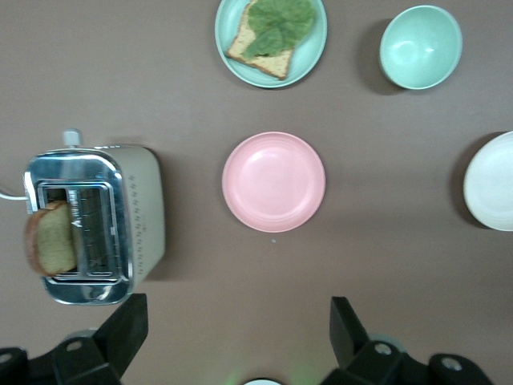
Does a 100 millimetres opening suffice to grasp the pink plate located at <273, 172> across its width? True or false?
false
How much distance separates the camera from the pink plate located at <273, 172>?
The camera is 627 millimetres from the pink plate located at <273, 172>.
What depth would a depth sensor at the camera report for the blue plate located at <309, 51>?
Approximately 571 millimetres.
